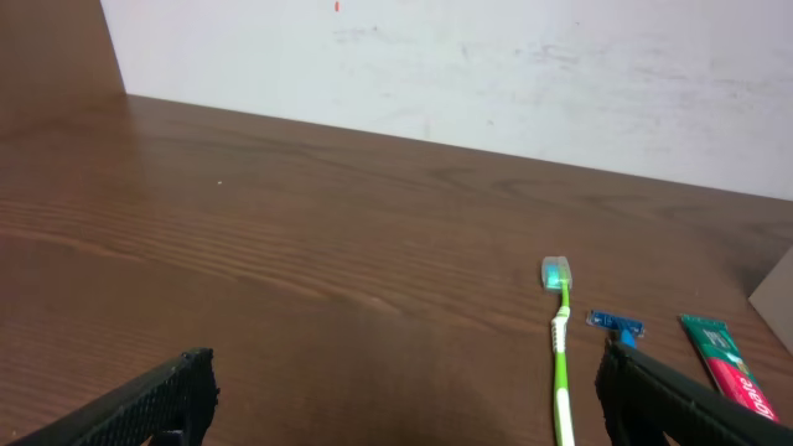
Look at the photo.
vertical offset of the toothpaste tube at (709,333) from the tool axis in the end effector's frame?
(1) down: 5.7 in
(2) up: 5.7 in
1
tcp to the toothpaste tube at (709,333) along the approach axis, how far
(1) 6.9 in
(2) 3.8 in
1
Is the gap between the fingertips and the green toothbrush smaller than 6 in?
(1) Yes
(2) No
2
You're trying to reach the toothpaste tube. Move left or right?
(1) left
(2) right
2
